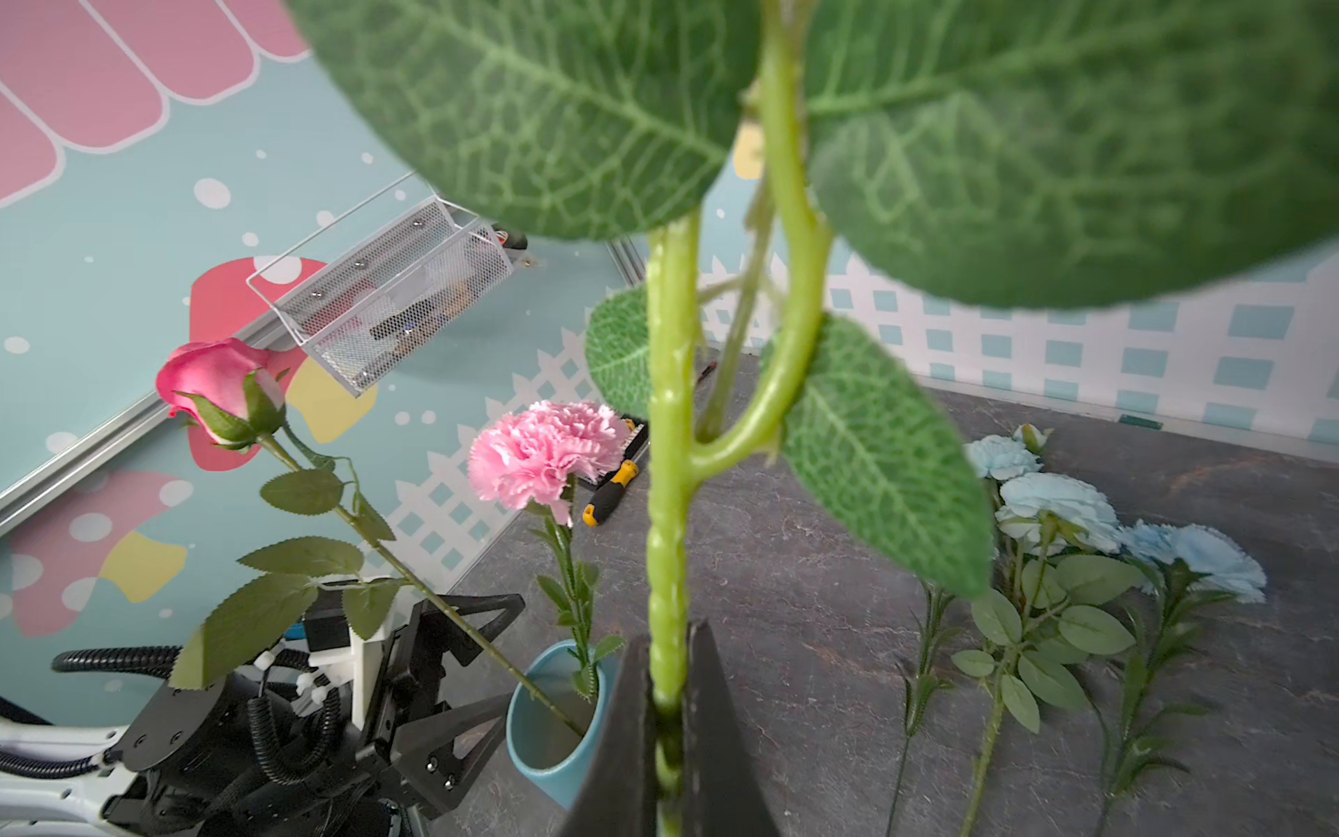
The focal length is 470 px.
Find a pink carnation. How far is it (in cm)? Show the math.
Pixel: (560, 440)
Opposite edges: (480, 433), (605, 471)
Span in pixels = √((605 − 480)² + (471 − 433)²) = 131 px
True span ≈ 5.9 cm
Distance from the camera = focal length × true span ÷ span in pixels = 470 × 5.9 ÷ 131 = 21.2 cm
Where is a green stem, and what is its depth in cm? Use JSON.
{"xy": [997, 707], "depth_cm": 35.3}
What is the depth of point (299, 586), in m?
0.261
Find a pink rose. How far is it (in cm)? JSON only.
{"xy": [211, 376], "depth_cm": 25.7}
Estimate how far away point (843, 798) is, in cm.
36.2
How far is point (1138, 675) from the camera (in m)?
0.322
